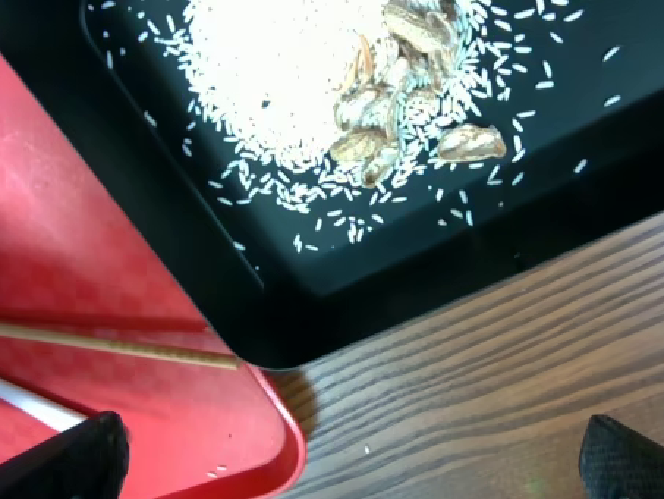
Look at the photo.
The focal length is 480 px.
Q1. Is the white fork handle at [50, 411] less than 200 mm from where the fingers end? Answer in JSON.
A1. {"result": false}

